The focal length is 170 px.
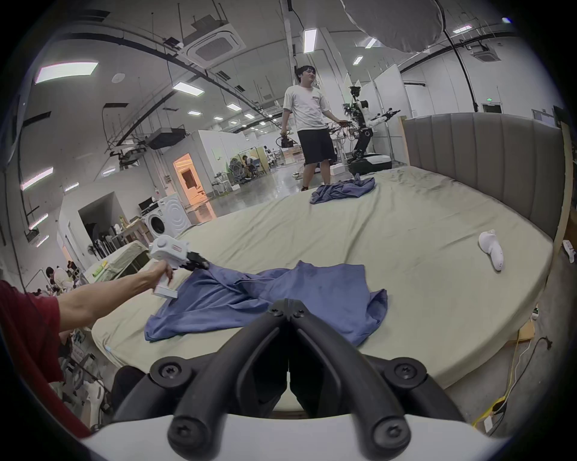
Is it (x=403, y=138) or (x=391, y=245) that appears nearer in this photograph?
(x=391, y=245)

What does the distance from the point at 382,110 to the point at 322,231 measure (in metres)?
3.494

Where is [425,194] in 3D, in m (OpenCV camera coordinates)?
(0.582, -0.153, 0.568)

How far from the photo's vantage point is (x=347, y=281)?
34.6 cm

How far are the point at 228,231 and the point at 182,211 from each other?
102.36 inches

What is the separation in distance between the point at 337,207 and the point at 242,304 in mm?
558

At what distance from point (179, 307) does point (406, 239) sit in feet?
2.227

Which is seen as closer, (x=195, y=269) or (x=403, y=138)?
(x=195, y=269)

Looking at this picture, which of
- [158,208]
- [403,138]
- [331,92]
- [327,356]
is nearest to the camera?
[327,356]

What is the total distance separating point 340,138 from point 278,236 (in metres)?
3.650

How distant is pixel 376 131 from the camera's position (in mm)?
3185

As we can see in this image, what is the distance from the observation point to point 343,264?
0.399 metres

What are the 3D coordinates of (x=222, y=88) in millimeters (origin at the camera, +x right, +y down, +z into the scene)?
(-2187, -4738, 4088)

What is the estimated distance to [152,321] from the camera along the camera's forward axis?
365 mm

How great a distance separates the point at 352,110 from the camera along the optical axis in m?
2.072

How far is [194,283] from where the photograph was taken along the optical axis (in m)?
0.460

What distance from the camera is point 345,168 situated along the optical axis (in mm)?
3422

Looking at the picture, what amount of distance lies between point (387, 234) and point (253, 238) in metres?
0.518

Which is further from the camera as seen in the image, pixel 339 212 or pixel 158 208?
pixel 158 208

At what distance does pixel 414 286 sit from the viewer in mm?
275

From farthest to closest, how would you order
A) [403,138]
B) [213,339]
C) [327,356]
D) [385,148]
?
1. [385,148]
2. [403,138]
3. [213,339]
4. [327,356]

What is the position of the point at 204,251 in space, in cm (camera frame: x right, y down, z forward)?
(-40.9, 10.0, 76.6)

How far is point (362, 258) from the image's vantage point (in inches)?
15.99
